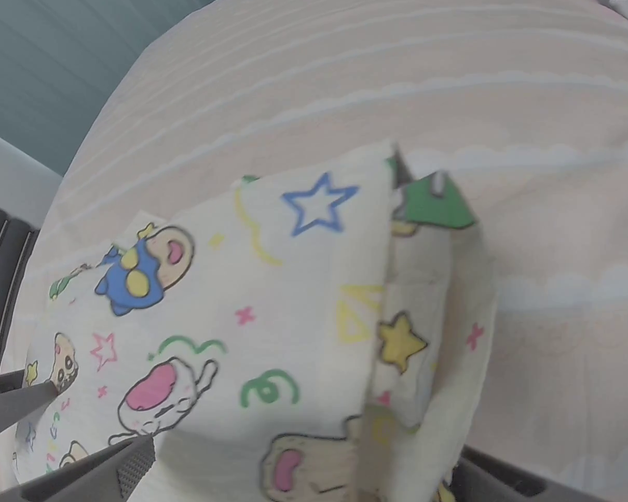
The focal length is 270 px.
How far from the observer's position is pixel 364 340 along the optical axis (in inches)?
3.09

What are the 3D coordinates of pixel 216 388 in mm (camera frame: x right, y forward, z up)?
(-35, 86, -50)

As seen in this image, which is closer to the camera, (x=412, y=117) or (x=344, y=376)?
(x=344, y=376)

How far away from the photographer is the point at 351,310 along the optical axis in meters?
0.083

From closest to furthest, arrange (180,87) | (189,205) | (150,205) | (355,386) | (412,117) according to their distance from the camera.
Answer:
(355,386), (412,117), (189,205), (150,205), (180,87)

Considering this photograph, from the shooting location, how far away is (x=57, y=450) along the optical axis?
0.249 feet

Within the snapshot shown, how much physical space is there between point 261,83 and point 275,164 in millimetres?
134

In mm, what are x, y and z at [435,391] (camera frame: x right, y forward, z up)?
(39, 74, -42)

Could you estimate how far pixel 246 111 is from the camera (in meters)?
0.235

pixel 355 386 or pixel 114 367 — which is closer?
pixel 355 386

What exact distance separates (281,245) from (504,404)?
10.6 centimetres

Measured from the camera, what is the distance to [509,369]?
0.089m

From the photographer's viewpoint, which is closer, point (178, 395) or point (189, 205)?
point (178, 395)

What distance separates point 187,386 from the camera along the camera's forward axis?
0.293 ft

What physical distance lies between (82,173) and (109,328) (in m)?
0.470

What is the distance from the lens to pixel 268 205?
0.105 metres

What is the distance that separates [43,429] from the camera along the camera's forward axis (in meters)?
0.086

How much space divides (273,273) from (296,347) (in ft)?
0.092

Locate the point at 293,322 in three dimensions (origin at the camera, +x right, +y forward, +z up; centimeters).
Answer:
(-0.7, 8.9, -2.4)

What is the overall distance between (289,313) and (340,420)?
0.039 meters

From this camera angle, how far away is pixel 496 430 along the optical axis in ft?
0.259

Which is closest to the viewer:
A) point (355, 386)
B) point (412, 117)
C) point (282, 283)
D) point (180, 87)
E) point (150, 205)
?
point (355, 386)

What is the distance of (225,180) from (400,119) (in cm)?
12.8
